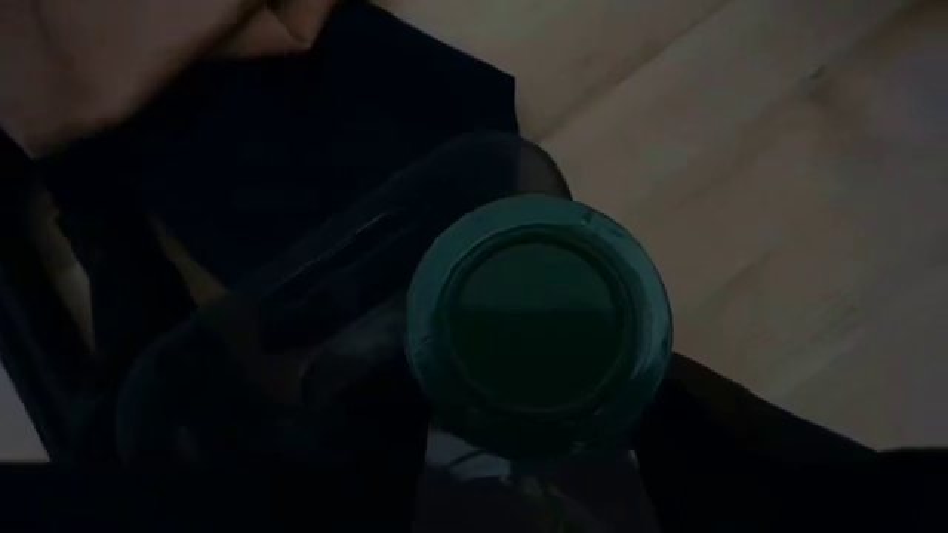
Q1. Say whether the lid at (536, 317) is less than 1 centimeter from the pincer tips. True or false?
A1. False.

